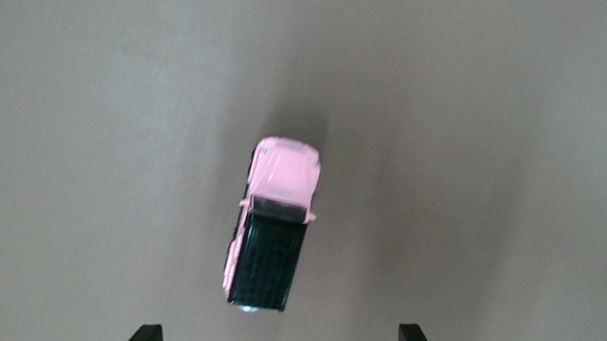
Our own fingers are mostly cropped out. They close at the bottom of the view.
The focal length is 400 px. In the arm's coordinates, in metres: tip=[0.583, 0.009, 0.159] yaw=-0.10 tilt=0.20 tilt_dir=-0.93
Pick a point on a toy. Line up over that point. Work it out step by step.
Toy: pixel (275, 219)
Spot straight below the gripper: (268, 232)
Error right in the image ≈ 0.004 m
Error up in the image ≈ 0.008 m
Image right, in the arm's axes = (cos(yaw), sin(yaw)) = (cos(-0.10), sin(-0.10)) = (0.995, -0.100)
Image up, in the arm's axes = (-sin(yaw), cos(yaw)) = (0.100, 0.995)
Move = error right × image right + error up × image up = 0.004 × (0.995, -0.100) + 0.008 × (0.100, 0.995) = (0.005, 0.008) m
Target = tip + move = (0.583, 0.009) + (0.005, 0.008) = (0.588, 0.017) m
Length of the move = √(0.005² + 0.008²) = 0.009 m
Already lined up (within 0.02 m)? 0.009 < 0.02, so yes
